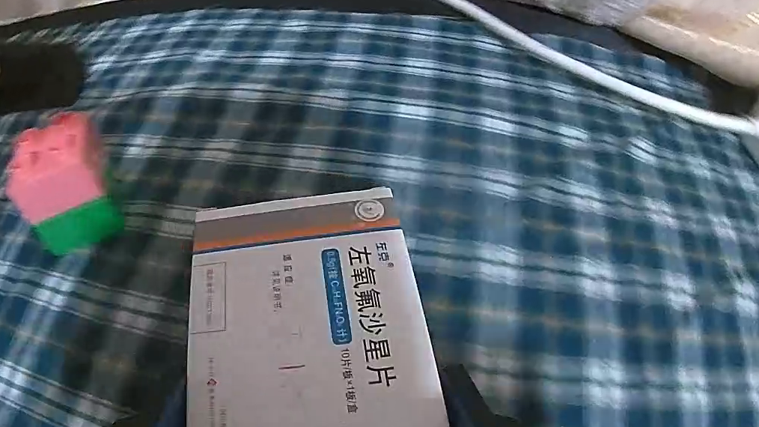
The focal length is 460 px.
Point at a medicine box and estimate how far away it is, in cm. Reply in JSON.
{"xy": [316, 371], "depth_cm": 10.9}
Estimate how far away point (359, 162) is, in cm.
17.7
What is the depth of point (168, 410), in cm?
9.5
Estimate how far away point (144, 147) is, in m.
0.19
